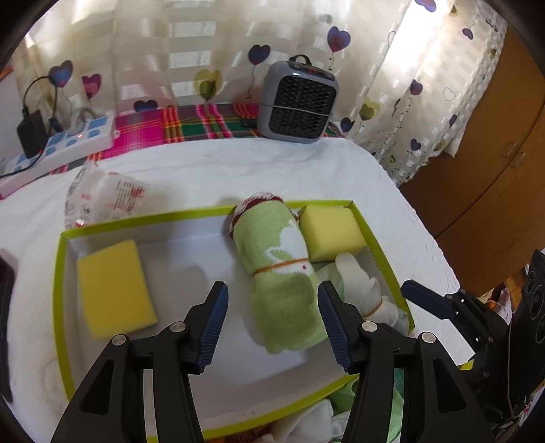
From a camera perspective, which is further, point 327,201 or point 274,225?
point 327,201

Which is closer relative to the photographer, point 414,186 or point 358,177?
point 358,177

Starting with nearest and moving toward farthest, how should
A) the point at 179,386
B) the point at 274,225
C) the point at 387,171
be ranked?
the point at 179,386 < the point at 274,225 < the point at 387,171

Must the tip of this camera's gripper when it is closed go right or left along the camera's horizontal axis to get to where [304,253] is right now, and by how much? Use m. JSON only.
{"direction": "right", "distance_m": 0.023}

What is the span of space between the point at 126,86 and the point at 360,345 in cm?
42.9

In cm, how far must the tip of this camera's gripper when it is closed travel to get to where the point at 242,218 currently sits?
5.1

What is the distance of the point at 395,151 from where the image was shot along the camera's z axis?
0.718 metres

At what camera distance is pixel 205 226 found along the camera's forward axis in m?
0.166

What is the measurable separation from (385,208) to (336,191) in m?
0.095

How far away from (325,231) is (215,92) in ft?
1.109

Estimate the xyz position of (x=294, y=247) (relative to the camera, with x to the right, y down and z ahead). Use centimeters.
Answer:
(1.5, 1.1, 14.2)

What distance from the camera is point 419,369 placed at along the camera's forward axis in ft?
0.159

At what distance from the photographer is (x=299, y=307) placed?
0.409 feet

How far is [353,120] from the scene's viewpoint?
1.477ft

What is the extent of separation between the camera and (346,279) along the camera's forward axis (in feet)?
0.516

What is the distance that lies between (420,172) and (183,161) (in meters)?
0.983

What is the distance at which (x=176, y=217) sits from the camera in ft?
0.482

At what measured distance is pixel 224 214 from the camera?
0.164 meters

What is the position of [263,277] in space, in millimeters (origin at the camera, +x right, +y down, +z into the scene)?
(-5, 30, 134)

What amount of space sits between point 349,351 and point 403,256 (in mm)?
236

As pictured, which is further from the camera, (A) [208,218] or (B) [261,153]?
(B) [261,153]

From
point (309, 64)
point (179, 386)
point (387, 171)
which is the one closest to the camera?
point (179, 386)

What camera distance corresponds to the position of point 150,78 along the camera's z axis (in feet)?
0.775

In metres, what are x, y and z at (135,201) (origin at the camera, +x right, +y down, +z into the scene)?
(-0.128, -0.028, 0.166)

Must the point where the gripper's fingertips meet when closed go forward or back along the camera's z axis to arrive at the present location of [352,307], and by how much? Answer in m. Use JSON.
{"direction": "back", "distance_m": 0.042}

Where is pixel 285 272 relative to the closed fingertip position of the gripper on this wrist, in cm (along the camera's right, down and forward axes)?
(0.9, -0.8, 0.3)

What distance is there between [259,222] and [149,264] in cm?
9.6
